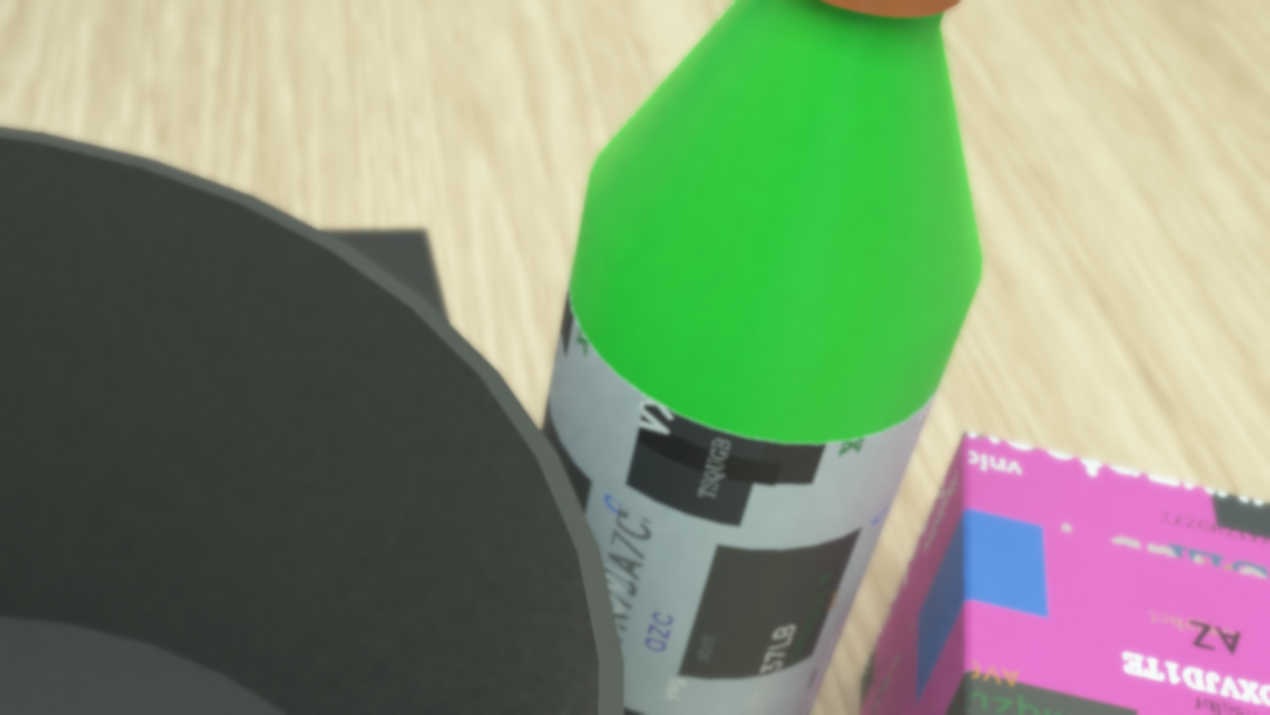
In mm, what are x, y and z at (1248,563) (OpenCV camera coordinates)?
(108, 36, 280)

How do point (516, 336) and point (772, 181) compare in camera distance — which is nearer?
point (772, 181)

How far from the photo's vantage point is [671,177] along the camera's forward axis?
0.22 m

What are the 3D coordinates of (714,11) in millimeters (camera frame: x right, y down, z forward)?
(28, -122, 560)

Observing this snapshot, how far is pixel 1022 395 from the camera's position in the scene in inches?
16.74

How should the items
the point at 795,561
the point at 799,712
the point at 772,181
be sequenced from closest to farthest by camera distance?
the point at 772,181 → the point at 795,561 → the point at 799,712

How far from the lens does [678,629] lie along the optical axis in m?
0.26

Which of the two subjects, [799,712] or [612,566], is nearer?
[612,566]

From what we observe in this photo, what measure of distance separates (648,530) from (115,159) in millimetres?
99

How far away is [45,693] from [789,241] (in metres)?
0.17

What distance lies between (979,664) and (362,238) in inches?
9.12

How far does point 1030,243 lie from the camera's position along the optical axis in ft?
1.58

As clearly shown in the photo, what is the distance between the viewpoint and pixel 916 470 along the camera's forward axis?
1.296ft

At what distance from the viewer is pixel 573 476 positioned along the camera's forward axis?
253 mm

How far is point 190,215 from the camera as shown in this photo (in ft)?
0.80

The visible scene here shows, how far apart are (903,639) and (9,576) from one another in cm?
17.1

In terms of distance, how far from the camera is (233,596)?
11.56 inches

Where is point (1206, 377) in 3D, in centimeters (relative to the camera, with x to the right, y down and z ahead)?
(16.0, 0.5, 44.6)

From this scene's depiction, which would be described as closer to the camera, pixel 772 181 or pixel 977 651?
pixel 772 181

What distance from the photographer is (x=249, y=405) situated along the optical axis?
0.863ft

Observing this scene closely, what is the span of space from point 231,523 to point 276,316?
52mm

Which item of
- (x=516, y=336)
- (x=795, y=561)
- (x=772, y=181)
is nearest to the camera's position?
(x=772, y=181)

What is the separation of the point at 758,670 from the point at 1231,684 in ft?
0.25
